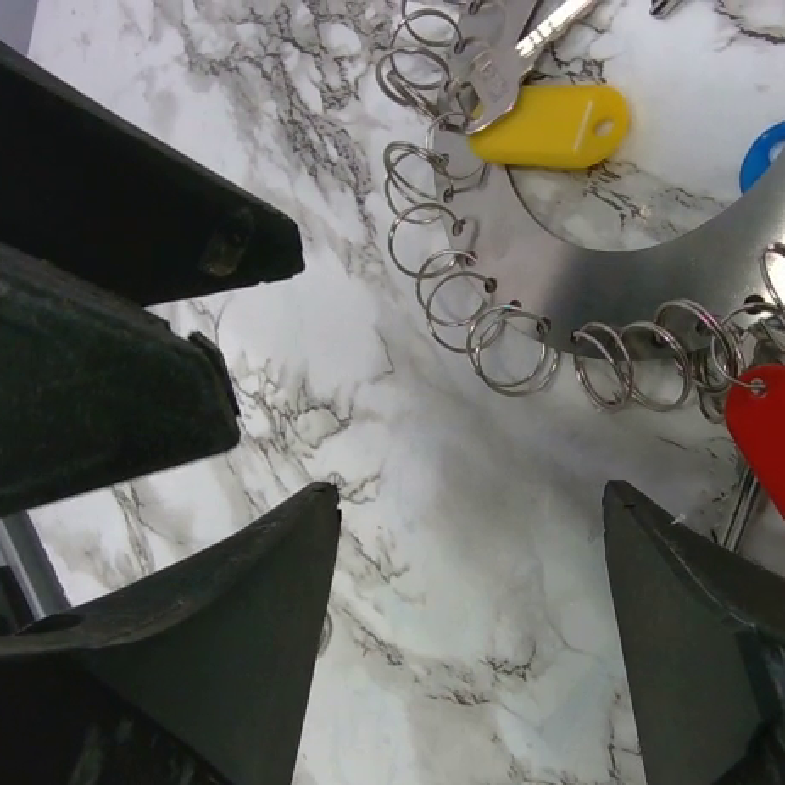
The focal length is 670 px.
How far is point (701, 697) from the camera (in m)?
0.081
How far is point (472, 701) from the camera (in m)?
0.199
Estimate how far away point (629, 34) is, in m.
0.169
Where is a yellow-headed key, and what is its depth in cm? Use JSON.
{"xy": [563, 126], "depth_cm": 17.2}
